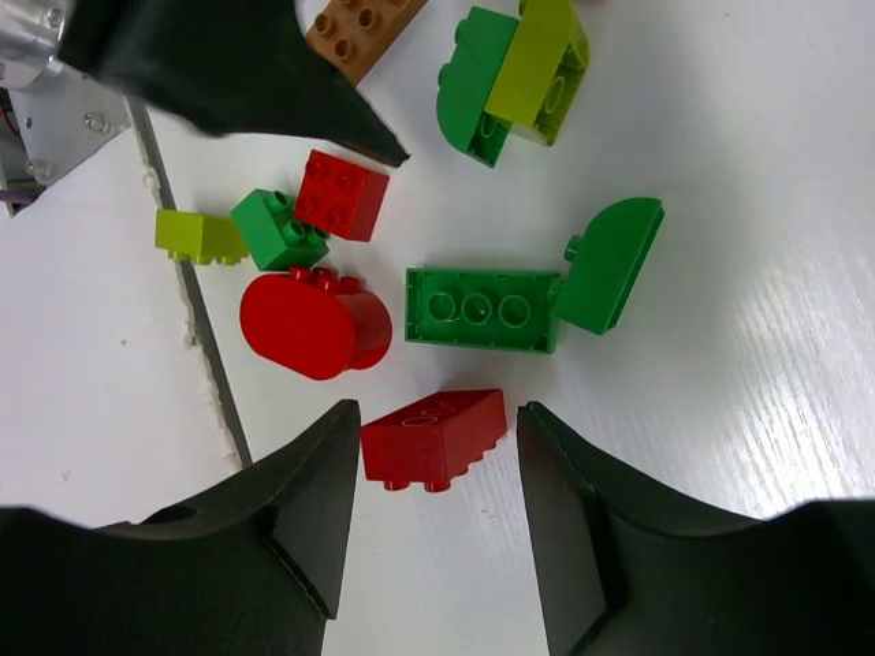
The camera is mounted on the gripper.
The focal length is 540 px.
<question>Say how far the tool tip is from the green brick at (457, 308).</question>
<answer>The green brick at (457, 308) sits 3.2 in from the gripper's fingertips.</answer>
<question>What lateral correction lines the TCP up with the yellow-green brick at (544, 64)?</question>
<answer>For the fingers to line up with the yellow-green brick at (544, 64), the hand should shift 1.4 in to the right.</answer>
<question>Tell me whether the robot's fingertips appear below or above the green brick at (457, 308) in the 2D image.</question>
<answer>The robot's fingertips appear below the green brick at (457, 308) in the 2D image.</answer>
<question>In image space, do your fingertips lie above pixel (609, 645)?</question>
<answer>Yes.</answer>
